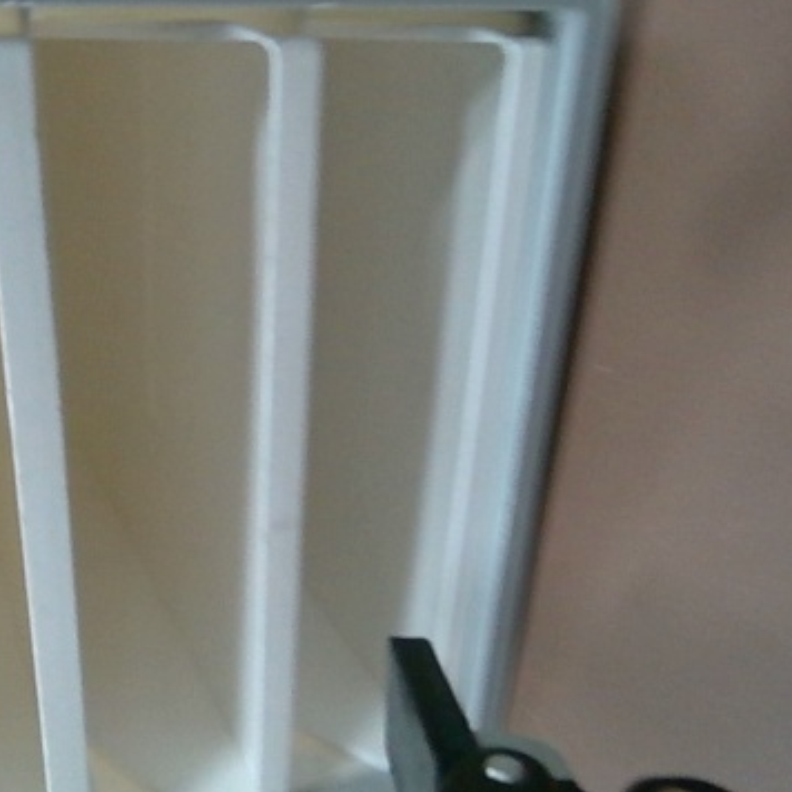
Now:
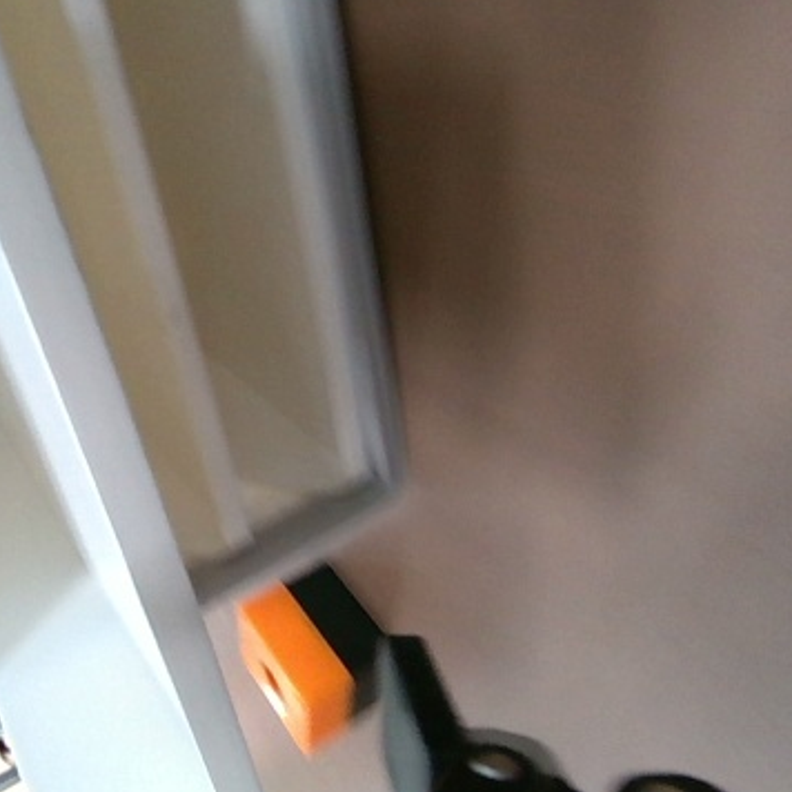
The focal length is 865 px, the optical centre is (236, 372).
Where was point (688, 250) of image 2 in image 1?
out of view
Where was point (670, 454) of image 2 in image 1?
out of view
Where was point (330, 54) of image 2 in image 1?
[562, 245]
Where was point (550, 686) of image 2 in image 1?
out of view
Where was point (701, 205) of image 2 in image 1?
out of view
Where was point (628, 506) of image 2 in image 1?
out of view
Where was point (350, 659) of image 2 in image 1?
out of view
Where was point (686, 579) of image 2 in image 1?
out of view
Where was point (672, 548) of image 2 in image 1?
out of view
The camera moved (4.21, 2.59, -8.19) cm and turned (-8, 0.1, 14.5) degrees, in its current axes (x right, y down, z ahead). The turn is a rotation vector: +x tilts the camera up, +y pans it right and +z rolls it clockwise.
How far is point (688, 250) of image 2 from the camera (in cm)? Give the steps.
In image 1: out of view, so can't triangulate
Depth ≈ 22.3 cm
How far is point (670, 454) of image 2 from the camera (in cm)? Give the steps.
In image 1: out of view, so can't triangulate
Depth ≈ 25.6 cm
